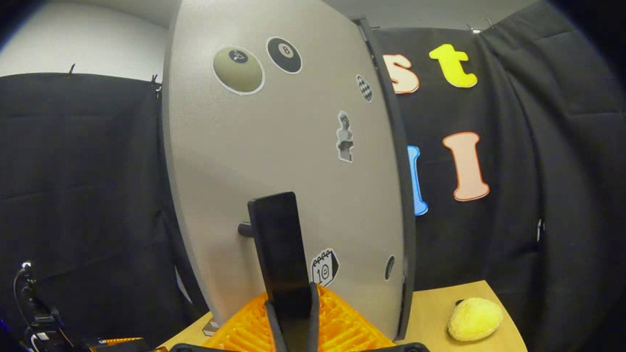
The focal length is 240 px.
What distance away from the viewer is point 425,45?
0.85m

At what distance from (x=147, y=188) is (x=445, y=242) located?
106.1 cm

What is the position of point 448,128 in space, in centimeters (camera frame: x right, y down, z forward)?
(55.8, -23.1, 82.3)

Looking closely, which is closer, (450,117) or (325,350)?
(325,350)

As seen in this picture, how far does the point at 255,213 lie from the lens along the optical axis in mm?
98

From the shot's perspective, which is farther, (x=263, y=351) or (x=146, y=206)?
(x=146, y=206)

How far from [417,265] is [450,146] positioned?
1.884 feet

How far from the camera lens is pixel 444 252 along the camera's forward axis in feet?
2.66

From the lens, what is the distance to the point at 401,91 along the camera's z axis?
857mm

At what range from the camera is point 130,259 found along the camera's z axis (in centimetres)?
40.0

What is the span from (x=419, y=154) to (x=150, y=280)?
1.02 metres

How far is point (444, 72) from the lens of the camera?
82.8cm

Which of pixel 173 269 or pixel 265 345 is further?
pixel 173 269

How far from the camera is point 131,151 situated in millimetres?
454

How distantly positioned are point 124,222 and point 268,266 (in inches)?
21.53

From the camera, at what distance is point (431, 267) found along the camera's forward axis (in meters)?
0.82

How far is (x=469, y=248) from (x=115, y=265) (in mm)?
1242

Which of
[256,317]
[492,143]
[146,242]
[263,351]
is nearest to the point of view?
[263,351]

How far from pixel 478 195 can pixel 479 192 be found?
0.051 feet

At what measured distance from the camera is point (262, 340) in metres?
0.07

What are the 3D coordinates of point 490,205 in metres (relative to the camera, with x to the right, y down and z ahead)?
(0.769, 0.120, 0.772)

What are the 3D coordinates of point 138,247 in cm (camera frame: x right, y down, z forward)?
(-43.4, 19.3, 42.7)

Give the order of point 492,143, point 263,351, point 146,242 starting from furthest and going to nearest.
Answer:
point 492,143, point 146,242, point 263,351
